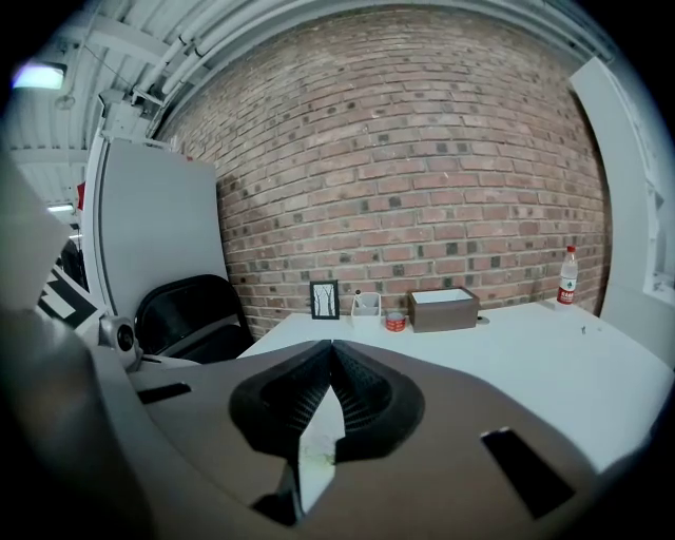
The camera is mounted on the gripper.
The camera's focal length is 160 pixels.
<question>Let me know the depth of pixel <450, 265>. Give it in metres. Use a full sentence.</question>
<answer>The photo places pixel <450, 265> at a depth of 0.47 m.</answer>
<question>Let me know the depth of pixel <242, 188>. Give it in metres. Use a full sentence.</question>
<answer>The photo places pixel <242, 188> at a depth of 0.64 m.</answer>
<question>Let me know the depth of pixel <373, 366>. Give it in metres. Use a full sentence.</question>
<answer>The photo places pixel <373, 366> at a depth of 0.07 m.</answer>
<question>Let me know the depth of pixel <424, 147>. Give it in metres. Use a full sentence.</question>
<answer>The photo places pixel <424, 147> at a depth of 0.42 m.</answer>
<question>Let me know the depth of pixel <384, 329>. Give it in metres. Use a full sentence.</question>
<answer>The photo places pixel <384, 329> at a depth of 0.47 m.</answer>
